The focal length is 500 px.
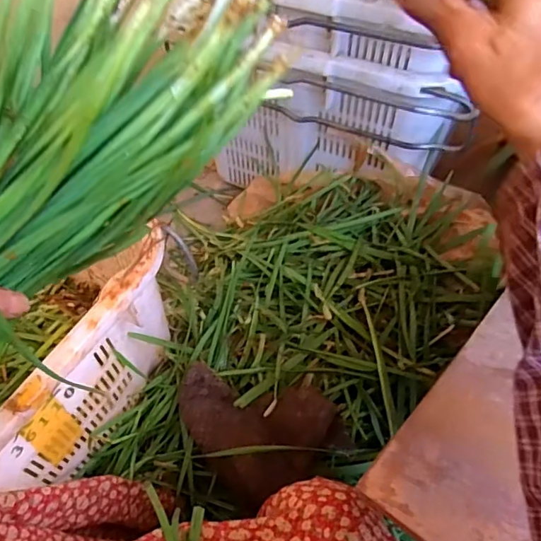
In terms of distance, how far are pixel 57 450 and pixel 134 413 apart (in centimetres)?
13.6

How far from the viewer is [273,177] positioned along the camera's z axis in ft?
3.31

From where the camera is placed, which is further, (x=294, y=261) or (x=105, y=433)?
(x=294, y=261)

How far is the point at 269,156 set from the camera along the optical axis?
0.98 metres

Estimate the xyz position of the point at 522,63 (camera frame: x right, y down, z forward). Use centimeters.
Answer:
(10.8, -8.8, 25.1)

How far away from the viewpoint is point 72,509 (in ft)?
1.63

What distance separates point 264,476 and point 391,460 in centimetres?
27.6

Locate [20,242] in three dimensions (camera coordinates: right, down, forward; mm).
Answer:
(-155, -16, 298)

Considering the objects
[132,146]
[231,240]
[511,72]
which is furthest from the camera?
[231,240]

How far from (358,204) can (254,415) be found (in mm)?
430

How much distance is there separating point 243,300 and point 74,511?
37.2 cm

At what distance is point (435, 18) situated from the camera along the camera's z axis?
0.28 meters

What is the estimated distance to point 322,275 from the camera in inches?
31.07

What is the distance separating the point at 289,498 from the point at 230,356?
27.5 cm

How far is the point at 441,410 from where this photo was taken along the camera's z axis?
421mm

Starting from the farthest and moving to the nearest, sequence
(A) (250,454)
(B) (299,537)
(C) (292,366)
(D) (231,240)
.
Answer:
(D) (231,240) > (C) (292,366) > (A) (250,454) > (B) (299,537)

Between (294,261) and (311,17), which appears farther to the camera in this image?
(294,261)

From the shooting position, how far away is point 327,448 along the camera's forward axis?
2.083 ft

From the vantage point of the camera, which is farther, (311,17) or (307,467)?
(311,17)

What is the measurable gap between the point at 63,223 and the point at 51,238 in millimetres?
14

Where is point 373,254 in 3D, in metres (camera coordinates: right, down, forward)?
(0.156, -0.019, 0.830)

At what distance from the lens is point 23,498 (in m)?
0.45

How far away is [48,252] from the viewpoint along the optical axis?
314 mm
